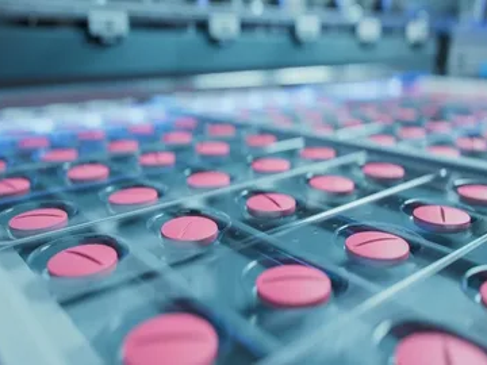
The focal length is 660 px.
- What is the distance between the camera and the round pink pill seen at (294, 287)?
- around 8.8 cm
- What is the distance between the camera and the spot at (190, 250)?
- around 9.8 cm
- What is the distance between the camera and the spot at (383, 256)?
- around 9.5 cm
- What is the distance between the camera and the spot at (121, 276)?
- around 9.3 cm
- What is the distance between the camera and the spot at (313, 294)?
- around 8.7 cm
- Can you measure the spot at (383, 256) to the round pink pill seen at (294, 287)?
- around 1.6 cm
